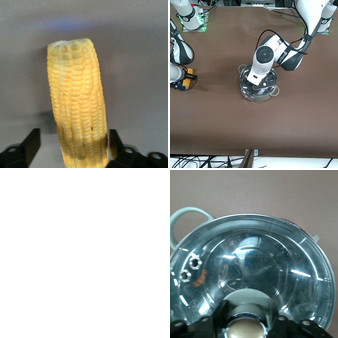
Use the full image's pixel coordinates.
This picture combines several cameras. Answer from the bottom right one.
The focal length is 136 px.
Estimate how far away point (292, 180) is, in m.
0.289
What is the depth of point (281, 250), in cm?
18.7
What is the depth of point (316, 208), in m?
0.302
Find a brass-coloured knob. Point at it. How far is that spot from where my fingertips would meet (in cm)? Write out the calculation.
Where the fingertips would meet: pixel (248, 306), depth ≈ 16.4 cm
Brass-coloured knob: pixel (245, 329), depth ≈ 12.5 cm
Forward = object depth - fingertip depth = 12.5 - 16.4 = -3.9 cm
Right of the fingertips ≈ 0.0 cm
Down from the fingertips ≈ 0.6 cm
Straight-line distance = sqrt(forward^2 + right^2 + down^2) = sqrt((-3.9)^2 + 0.0^2 + 0.6^2) = 3.9 cm
